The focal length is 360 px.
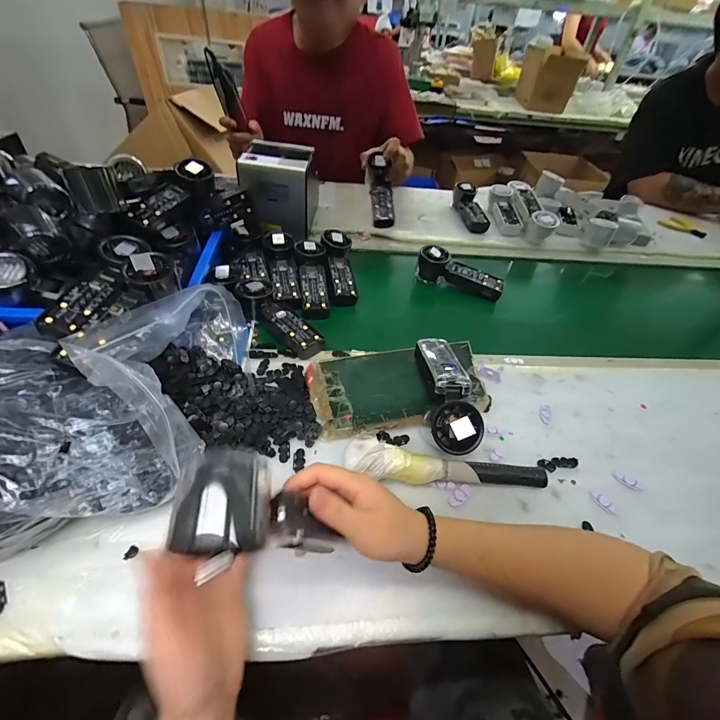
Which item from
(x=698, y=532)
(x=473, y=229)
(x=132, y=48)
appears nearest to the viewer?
(x=698, y=532)

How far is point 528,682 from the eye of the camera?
0.457 metres

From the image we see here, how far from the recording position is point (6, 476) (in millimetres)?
281

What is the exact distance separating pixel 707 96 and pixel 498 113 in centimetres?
143.4

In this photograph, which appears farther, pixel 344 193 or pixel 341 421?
pixel 344 193

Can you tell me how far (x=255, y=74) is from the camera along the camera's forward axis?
0.999 meters

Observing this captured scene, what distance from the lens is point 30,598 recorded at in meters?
0.299

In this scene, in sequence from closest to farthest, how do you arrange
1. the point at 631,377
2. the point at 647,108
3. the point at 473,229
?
the point at 631,377 → the point at 473,229 → the point at 647,108

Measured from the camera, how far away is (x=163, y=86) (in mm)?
1793

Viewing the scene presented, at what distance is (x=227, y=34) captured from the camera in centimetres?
165.1

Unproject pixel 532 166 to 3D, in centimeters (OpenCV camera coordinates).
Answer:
(114.0, -128.1, 236.2)

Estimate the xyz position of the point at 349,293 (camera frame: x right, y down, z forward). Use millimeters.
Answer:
(-19, -115, 616)

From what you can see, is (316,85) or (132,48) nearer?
(316,85)

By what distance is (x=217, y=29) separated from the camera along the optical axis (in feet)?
5.366

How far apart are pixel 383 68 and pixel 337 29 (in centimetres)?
15.9

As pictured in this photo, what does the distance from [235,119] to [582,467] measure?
37.04 inches

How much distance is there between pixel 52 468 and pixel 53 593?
4.34 inches

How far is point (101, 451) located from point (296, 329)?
278 millimetres

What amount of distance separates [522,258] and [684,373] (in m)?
0.404

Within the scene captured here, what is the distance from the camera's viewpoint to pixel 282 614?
1.015 feet

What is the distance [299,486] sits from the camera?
29.0 centimetres

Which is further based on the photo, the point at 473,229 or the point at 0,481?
the point at 473,229

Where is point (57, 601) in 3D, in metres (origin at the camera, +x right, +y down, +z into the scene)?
(-0.253, 0.202, 0.299)
